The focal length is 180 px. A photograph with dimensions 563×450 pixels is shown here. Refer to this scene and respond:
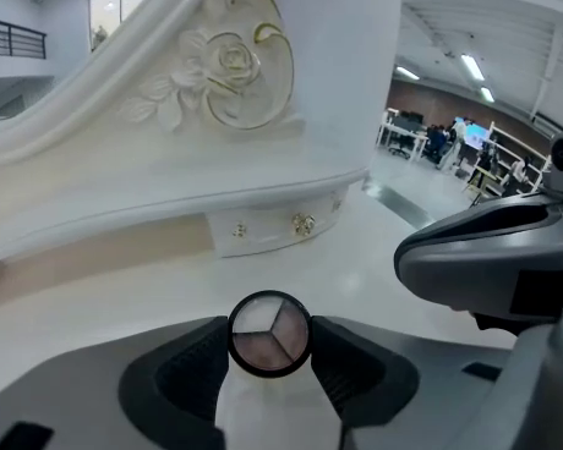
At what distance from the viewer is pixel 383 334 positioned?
0.207 feet

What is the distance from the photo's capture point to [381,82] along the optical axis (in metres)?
0.340

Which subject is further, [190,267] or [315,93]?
[315,93]

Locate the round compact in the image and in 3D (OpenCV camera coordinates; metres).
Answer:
(268, 331), at (-0.007, 0.060, 0.094)

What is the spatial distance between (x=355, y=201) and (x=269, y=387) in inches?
11.64

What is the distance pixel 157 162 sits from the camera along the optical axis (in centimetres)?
18.7

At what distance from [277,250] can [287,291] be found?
5.4cm

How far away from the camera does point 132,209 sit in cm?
10.8

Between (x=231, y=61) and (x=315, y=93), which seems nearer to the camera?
(x=231, y=61)

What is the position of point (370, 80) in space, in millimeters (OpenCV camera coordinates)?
(194, -310, 318)

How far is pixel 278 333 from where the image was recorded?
0.308 feet

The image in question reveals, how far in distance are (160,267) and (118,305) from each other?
0.060m

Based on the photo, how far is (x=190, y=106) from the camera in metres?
0.176

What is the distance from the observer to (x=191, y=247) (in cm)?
20.1

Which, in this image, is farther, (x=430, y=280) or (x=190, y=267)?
(x=190, y=267)

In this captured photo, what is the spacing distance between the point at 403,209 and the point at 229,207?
2.451 metres

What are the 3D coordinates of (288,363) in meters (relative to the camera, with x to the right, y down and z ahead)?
(0.004, 0.074, 0.085)

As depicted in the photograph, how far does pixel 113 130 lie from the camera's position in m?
0.146
